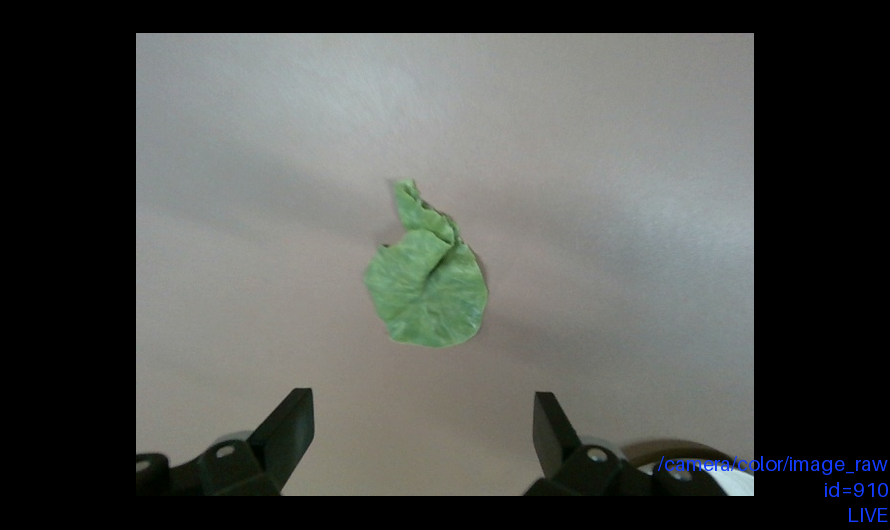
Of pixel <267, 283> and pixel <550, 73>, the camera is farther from pixel <267, 283>.
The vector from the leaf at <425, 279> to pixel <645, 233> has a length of 18.6 centimeters.
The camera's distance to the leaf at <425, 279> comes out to 31.9 centimeters.
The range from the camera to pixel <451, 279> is 32.1 centimeters.
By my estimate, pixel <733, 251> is 30.5 centimeters from the camera.
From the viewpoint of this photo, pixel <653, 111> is 27.9 centimeters away.
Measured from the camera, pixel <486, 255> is 32.1 centimeters away.
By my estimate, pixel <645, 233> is 30.6 centimeters from the camera.
